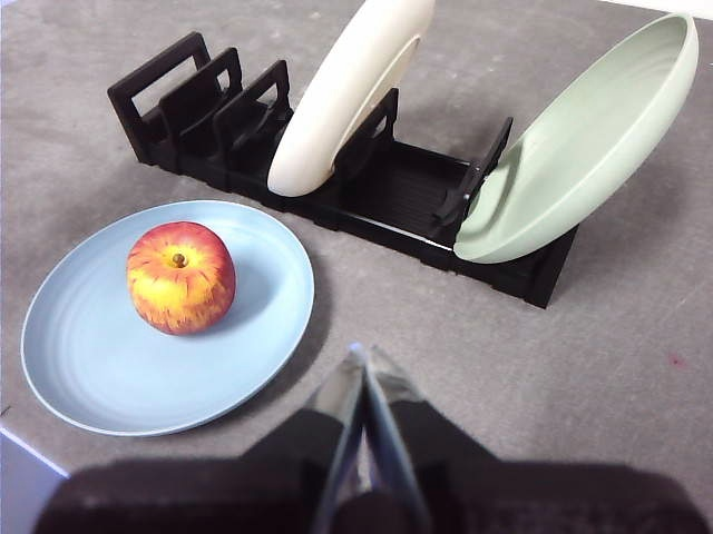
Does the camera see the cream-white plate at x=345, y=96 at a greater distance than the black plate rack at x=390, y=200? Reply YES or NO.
NO
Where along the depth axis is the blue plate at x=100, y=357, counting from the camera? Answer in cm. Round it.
about 35 cm
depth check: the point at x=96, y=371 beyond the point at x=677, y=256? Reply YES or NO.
NO
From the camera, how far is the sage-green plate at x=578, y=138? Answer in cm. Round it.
about 37 cm
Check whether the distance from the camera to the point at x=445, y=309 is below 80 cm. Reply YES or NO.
YES
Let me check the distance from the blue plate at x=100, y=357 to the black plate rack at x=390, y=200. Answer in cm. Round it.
about 26 cm
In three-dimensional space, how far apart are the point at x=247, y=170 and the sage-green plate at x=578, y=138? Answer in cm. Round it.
about 28 cm
